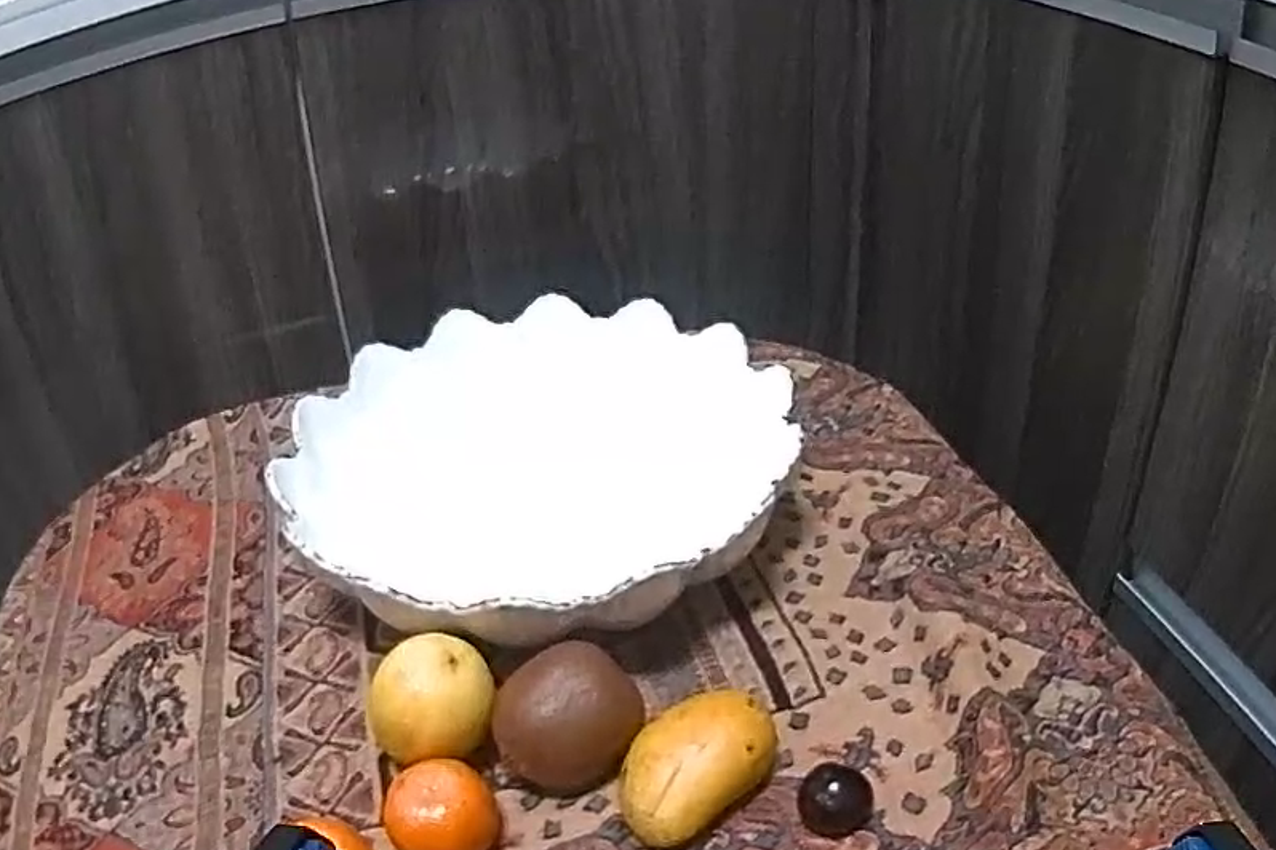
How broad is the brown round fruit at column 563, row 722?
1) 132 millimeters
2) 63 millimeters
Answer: 2
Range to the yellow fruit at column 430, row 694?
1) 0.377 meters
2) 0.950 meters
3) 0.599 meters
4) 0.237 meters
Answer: 1
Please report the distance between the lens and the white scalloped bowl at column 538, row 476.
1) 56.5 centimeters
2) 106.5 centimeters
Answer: 1
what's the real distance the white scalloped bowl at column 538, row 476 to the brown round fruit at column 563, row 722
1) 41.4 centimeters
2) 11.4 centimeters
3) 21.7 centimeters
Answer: 3
